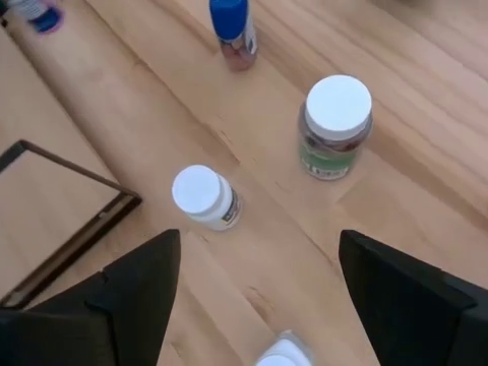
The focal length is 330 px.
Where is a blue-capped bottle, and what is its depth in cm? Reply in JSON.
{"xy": [236, 56], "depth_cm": 38.7}
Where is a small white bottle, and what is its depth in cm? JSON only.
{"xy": [206, 198], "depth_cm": 28.3}
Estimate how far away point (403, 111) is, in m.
0.36
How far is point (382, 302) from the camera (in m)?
0.08
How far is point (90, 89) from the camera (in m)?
0.46
